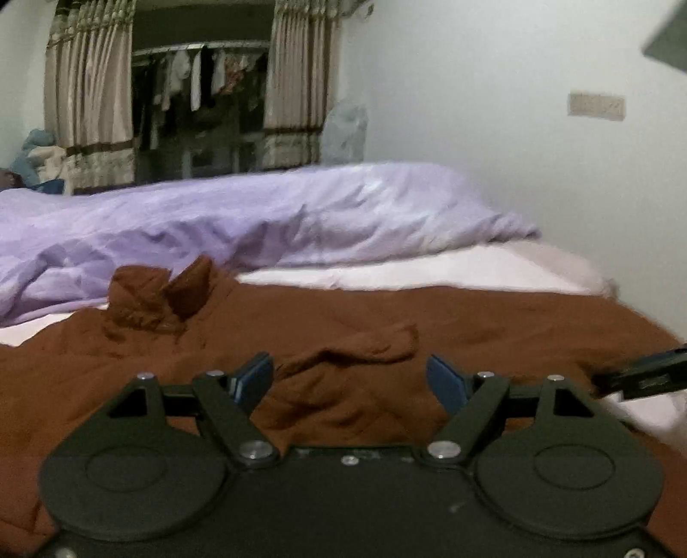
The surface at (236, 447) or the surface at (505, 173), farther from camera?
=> the surface at (505, 173)
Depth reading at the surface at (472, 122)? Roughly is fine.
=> 1.3 m
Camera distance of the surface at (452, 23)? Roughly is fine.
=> 1.2 m
